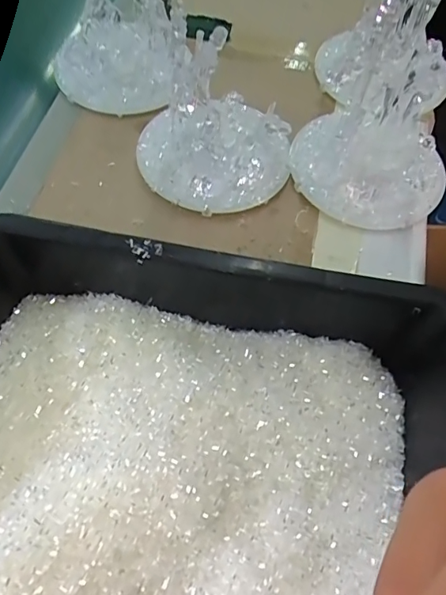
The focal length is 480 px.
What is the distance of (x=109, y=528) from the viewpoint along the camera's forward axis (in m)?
0.229

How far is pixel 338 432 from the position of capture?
0.268m

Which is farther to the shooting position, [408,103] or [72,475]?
[408,103]

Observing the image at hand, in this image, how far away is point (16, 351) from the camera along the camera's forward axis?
0.272 m

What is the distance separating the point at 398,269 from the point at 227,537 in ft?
0.747

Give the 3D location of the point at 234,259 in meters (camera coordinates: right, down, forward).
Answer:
(0.006, -0.021, 0.254)

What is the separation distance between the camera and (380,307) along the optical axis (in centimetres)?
25.3

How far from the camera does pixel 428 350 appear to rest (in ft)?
0.878

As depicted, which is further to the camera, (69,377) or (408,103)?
(408,103)

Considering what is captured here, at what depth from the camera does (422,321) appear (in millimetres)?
251

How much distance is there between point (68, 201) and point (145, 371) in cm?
18.3

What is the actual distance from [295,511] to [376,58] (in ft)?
1.035

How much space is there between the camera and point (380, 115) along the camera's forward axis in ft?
1.301

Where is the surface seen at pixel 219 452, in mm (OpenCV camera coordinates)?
(-2, 84, 259)

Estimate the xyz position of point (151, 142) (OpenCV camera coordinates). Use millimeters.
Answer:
(-61, -132, 407)

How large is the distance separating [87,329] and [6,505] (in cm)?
9.9

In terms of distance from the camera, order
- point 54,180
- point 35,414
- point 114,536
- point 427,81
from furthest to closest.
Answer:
point 54,180
point 427,81
point 35,414
point 114,536

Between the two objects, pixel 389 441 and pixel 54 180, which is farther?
pixel 54 180

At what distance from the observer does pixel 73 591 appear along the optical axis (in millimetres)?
216

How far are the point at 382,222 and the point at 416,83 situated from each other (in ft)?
0.347

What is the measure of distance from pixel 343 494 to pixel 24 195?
1.059 feet

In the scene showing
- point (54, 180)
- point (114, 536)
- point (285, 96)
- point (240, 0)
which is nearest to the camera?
point (114, 536)

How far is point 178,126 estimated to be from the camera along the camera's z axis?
398 millimetres
